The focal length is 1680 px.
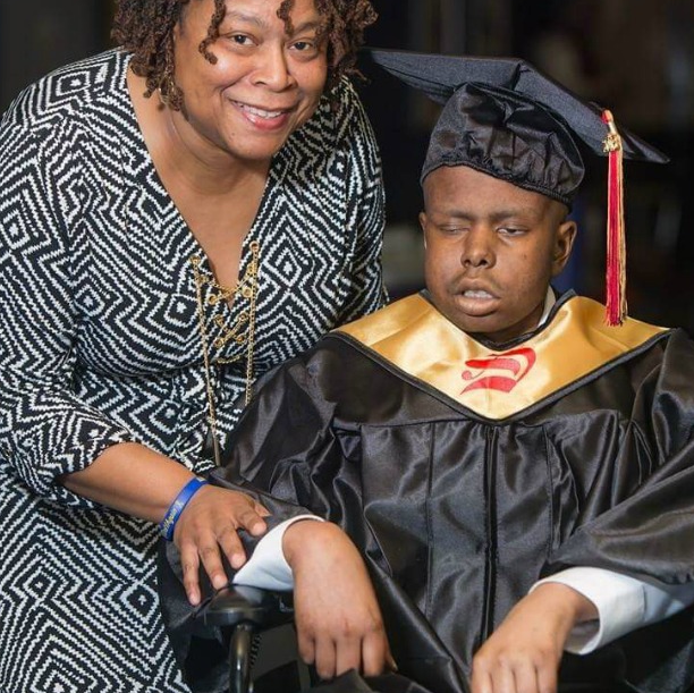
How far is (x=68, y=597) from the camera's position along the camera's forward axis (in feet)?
8.51

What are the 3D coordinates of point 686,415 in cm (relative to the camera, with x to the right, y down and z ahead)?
(47, 10, 233)

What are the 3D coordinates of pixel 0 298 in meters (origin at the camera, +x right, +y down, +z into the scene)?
(-0.50, -0.07, 2.44)

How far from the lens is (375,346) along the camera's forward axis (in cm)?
253

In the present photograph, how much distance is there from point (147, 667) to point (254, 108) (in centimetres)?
91

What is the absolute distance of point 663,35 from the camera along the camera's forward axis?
15.3 meters

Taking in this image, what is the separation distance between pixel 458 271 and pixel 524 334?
0.54ft

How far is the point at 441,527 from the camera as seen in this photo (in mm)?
2407

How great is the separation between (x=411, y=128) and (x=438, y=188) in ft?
30.5

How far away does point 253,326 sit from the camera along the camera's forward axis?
2.60 meters

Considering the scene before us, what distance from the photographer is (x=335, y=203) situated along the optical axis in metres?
2.65

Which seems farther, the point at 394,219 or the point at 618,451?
the point at 394,219

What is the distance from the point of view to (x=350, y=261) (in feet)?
8.84

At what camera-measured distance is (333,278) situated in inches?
104

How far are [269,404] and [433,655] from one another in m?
0.48

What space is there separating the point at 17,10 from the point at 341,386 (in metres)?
7.24

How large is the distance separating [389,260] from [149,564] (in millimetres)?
3246

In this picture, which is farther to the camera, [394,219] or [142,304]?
[394,219]

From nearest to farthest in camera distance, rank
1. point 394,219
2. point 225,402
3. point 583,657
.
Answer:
point 583,657, point 225,402, point 394,219

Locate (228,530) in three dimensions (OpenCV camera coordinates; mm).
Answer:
(-157, 244, 2235)

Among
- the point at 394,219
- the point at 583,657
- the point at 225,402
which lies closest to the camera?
the point at 583,657

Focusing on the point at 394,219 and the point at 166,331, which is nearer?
the point at 166,331

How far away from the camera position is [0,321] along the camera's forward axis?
2.44 m
